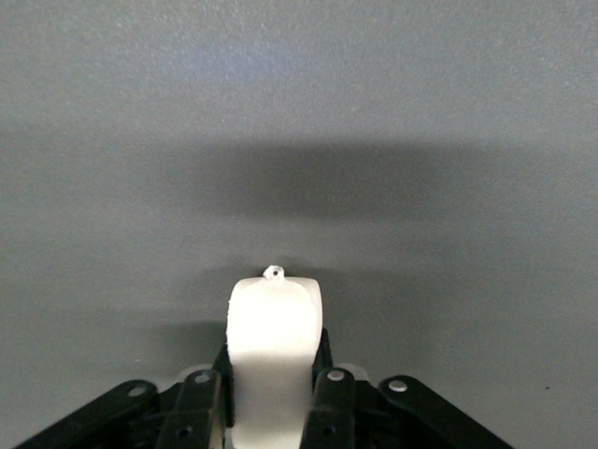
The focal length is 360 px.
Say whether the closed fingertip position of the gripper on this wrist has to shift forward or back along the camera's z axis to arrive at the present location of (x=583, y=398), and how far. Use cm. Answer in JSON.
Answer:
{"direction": "forward", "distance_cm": 2.1}

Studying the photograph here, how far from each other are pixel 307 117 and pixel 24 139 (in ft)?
0.349

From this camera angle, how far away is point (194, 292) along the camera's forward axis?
158mm

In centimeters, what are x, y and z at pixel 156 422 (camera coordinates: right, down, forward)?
(-4.2, 5.6, 10.4)

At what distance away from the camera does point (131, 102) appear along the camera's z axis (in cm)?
13.2

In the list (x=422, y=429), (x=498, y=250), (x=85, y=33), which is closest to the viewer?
(x=422, y=429)

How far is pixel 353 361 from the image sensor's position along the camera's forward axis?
0.566ft

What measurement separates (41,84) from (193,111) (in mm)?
54

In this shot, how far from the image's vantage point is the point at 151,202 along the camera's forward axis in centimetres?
14.4

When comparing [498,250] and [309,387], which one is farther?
[498,250]

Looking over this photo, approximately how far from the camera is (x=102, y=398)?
10.8 cm

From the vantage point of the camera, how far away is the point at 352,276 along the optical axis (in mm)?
158

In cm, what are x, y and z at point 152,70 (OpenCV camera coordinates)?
(-5.3, -5.6, 12.8)

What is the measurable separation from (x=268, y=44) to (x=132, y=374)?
158 millimetres

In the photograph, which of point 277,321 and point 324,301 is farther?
point 324,301

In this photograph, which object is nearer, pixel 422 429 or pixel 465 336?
pixel 422 429

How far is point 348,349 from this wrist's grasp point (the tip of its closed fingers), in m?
0.033

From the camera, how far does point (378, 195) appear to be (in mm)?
146

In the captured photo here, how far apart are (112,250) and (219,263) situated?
0.044 metres

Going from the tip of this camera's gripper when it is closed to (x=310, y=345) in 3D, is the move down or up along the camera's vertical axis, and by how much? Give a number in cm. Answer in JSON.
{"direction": "up", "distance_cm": 2.0}

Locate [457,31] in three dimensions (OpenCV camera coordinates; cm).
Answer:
(5.5, -7.0, 12.7)

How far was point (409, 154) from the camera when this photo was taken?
5.56 inches

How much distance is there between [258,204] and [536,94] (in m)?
0.114

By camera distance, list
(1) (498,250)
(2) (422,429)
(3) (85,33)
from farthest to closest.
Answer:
1. (1) (498,250)
2. (3) (85,33)
3. (2) (422,429)

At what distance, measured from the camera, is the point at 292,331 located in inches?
5.15

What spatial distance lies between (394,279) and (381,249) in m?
0.016

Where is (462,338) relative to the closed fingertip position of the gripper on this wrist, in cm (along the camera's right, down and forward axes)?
(8.6, -1.0, 0.6)
